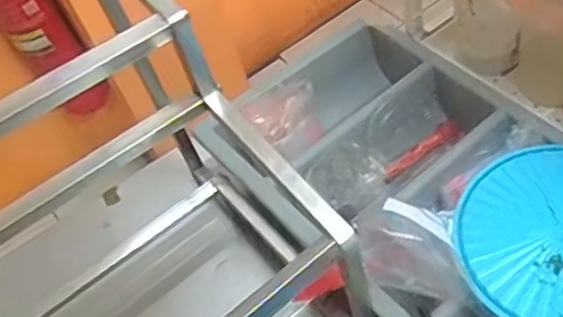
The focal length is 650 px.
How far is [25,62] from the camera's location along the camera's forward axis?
1.595 m

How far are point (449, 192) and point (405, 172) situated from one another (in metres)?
0.098

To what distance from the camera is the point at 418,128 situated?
787 millimetres

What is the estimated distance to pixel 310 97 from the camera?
81.4 centimetres

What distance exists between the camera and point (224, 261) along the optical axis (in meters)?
0.839

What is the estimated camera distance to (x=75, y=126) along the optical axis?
5.620ft

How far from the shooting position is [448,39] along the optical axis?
807 mm

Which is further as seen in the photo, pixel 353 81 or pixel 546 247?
pixel 353 81

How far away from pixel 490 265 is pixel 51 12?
1.186 metres

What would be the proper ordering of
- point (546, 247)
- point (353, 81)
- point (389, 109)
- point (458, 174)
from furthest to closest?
1. point (353, 81)
2. point (389, 109)
3. point (458, 174)
4. point (546, 247)

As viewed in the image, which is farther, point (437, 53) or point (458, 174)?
point (437, 53)

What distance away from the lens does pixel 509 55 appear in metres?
0.776

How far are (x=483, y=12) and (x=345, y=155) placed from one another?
0.261 meters

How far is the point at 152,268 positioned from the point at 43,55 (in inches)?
35.76

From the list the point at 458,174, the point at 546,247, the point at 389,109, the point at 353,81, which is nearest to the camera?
the point at 546,247

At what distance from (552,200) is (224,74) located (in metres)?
1.257

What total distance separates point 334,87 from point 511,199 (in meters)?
0.310

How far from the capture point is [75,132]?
1.711 meters

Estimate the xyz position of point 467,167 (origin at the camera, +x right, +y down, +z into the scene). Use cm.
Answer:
(20.7, 1.1, 70.9)

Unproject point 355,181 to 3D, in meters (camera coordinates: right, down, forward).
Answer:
(0.078, 0.024, 0.679)

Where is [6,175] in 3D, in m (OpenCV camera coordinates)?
(-0.597, 0.034, 1.616)

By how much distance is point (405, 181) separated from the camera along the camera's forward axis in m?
0.775

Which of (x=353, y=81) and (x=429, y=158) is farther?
(x=353, y=81)
